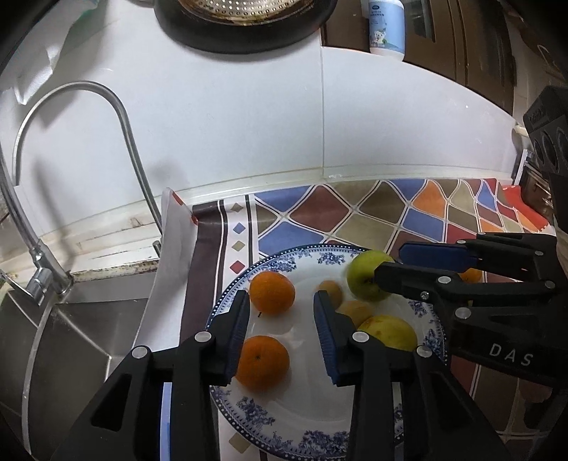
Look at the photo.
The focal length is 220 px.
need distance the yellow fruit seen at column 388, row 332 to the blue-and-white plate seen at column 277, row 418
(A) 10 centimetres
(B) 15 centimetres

A

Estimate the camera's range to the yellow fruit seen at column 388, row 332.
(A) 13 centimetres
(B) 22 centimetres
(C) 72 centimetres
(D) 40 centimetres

A

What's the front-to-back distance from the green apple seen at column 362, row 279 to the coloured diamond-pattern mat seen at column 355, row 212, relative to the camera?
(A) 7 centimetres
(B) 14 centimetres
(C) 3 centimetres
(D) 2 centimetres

B

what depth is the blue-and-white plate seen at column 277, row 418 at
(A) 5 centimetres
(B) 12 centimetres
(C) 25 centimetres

B

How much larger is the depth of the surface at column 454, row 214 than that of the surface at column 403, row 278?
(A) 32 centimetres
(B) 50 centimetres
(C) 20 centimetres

C

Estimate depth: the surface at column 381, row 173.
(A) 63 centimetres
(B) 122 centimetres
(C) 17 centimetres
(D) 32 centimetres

D

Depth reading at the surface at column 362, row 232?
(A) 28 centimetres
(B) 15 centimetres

A

